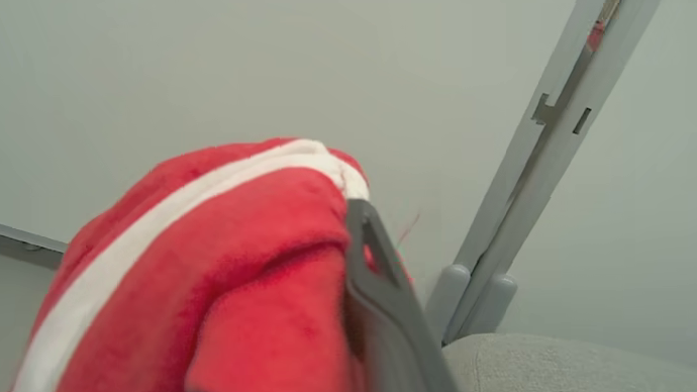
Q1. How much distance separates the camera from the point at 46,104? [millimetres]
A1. 687 mm

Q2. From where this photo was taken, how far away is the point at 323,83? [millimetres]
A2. 653 mm

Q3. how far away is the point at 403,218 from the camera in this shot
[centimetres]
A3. 73.1 cm

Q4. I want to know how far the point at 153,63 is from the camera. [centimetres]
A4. 65.4 cm

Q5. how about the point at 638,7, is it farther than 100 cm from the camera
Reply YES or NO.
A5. NO

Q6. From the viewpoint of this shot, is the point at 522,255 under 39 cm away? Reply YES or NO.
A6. NO

